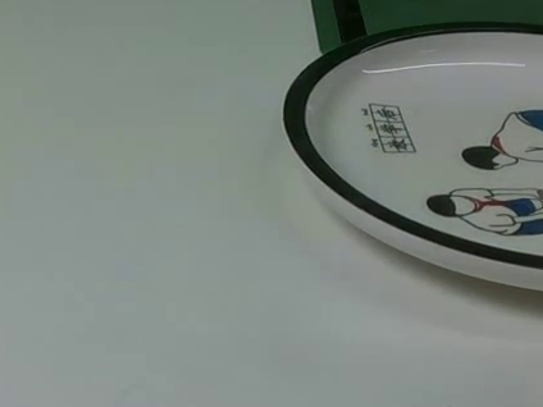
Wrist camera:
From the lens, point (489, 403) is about 342 millimetres away.
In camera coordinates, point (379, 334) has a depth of 368 millimetres.
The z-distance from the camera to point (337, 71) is 482 millimetres.
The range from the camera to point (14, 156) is 449 millimetres.
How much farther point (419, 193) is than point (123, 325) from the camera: 67 millimetres.
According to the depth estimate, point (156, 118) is 484 millimetres from the camera.
